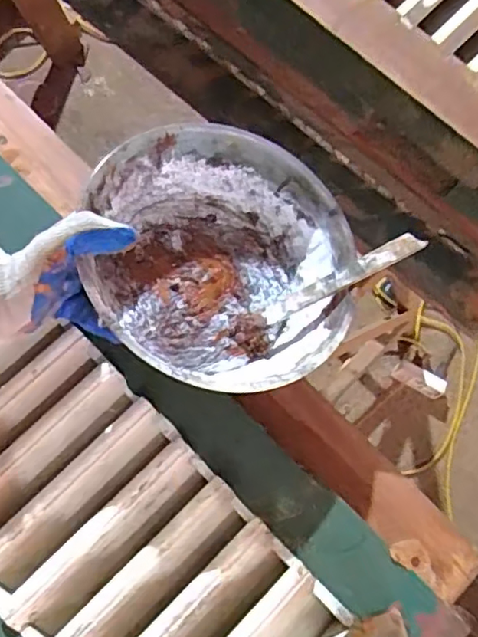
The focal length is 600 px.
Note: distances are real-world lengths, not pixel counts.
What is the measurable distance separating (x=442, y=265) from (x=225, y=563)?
0.376 meters

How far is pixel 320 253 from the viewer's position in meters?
0.495

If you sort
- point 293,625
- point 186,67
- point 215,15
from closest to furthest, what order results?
point 293,625 < point 215,15 < point 186,67

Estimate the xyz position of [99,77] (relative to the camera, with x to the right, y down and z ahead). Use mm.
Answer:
(-343, -592, 1431)

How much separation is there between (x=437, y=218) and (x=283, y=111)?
19.5cm

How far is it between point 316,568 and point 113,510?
0.508 ft

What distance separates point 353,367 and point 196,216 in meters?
0.770

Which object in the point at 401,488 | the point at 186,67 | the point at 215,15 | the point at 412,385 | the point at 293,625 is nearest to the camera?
the point at 293,625

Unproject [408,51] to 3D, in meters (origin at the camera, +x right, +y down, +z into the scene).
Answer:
(0.142, -0.225, 0.510)

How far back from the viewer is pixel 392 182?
60.6cm

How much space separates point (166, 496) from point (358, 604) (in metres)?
0.158

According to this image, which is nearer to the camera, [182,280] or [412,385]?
[182,280]

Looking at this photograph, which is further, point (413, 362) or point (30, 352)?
point (413, 362)

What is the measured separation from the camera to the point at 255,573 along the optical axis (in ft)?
1.452

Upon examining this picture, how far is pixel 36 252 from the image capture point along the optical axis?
1.239ft

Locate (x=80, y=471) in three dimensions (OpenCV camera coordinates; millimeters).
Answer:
(-118, 113, 439)

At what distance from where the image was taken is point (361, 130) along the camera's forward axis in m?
0.590

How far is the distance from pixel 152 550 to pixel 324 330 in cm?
20.4

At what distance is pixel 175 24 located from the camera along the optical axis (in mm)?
654

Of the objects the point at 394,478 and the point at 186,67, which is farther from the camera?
the point at 186,67

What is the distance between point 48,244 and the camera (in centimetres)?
37.5

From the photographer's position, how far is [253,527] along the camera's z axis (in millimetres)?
438

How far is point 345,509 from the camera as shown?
1.498ft
